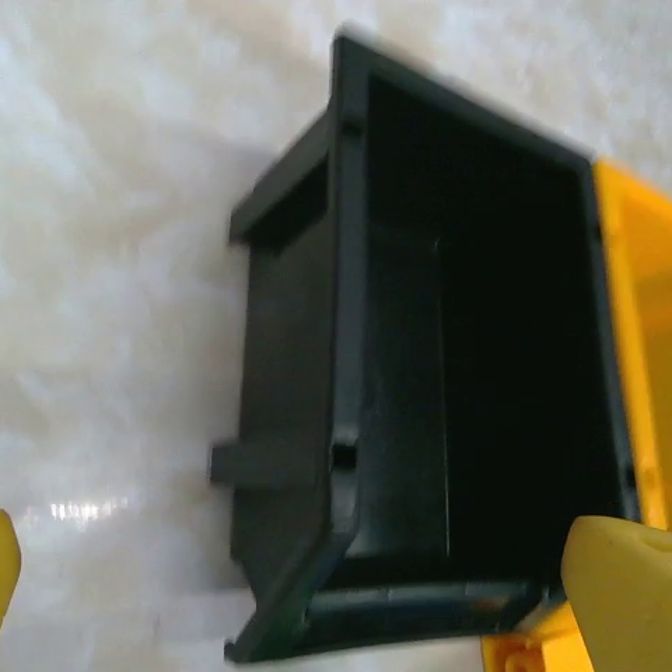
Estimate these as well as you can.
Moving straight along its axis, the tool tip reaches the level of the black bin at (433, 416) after 0.14 m.
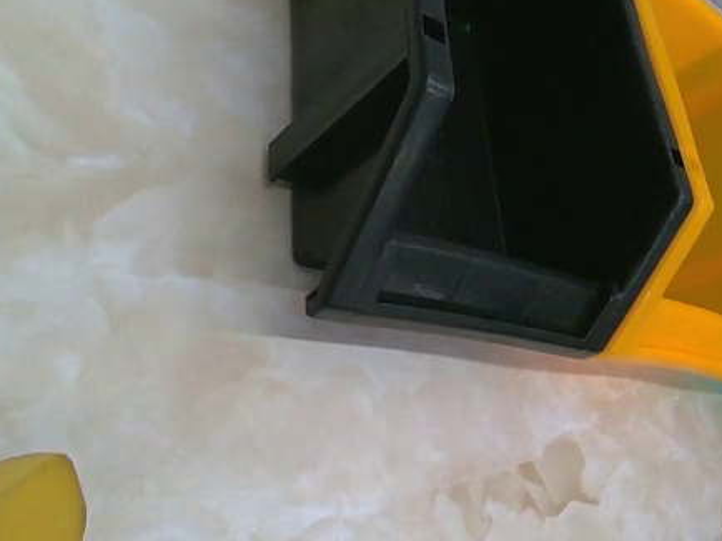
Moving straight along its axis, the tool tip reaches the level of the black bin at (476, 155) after 0.20 m.
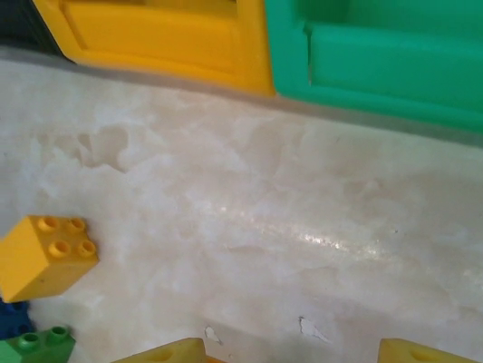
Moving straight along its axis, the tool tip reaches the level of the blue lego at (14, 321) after 0.10 m.
